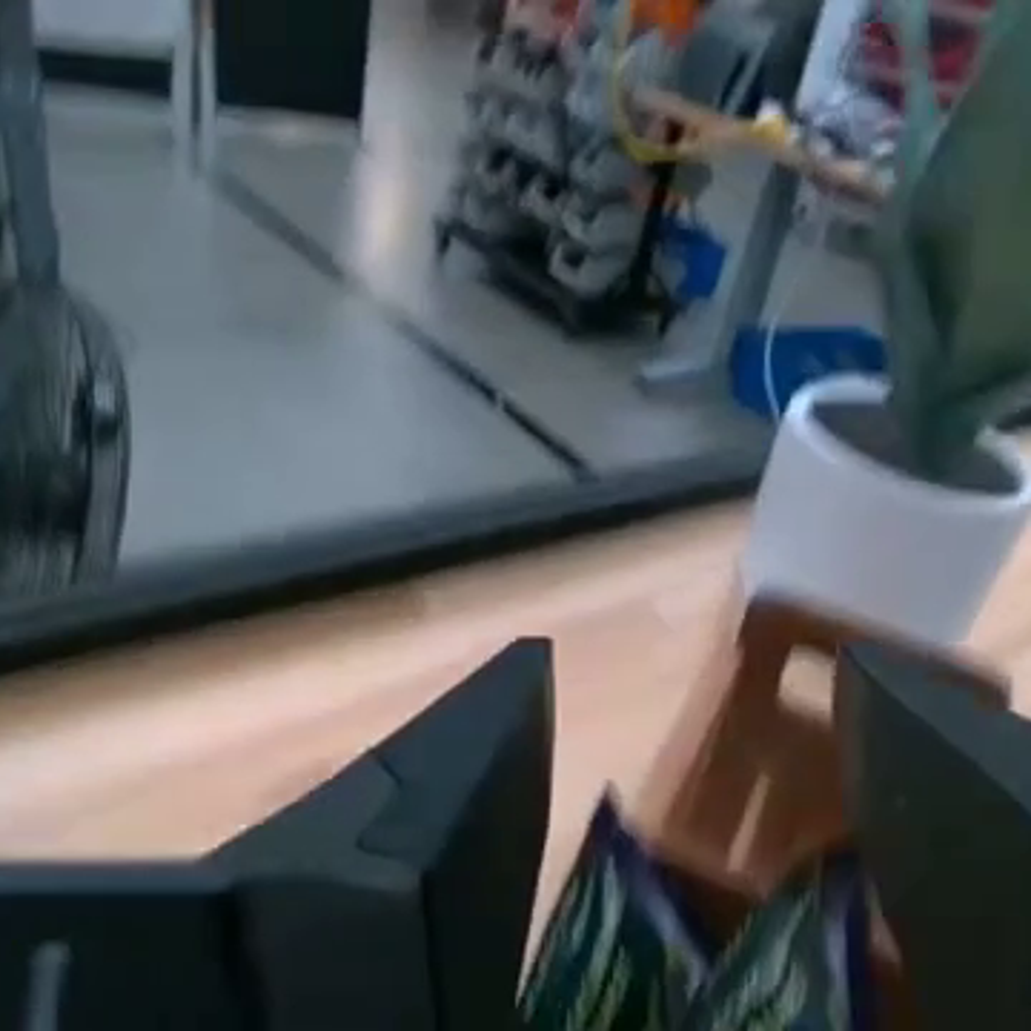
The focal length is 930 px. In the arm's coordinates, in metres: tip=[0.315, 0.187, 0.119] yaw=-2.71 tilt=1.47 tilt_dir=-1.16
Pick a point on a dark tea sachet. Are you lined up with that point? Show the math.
Dark tea sachet: at (691, 932)
Going straight down, the gripper lands: below the image
Gap right in the image: about 0.018 m
Gap up in the image: about 0.017 m
Image right, in the arm's axes = (cos(yaw), sin(yaw)) = (cos(-2.71), sin(-2.71)) = (-0.908, -0.418)
Image up, in the arm's axes = (-sin(yaw), cos(yaw)) = (0.418, -0.908)
Move = gap right * image right + gap up * image up = 0.018 * (-0.908, -0.418) + 0.017 * (0.418, -0.908) = (-0.009, -0.023) m
Goal = tip + move = (0.315, 0.187) + (-0.009, -0.023) = (0.306, 0.164) m
Distance to move = sqrt((-0.009)^2 + (-0.023)^2) = 0.025 m
Lined up (within 0.02 m)? 0.025 >= 0.02, so no
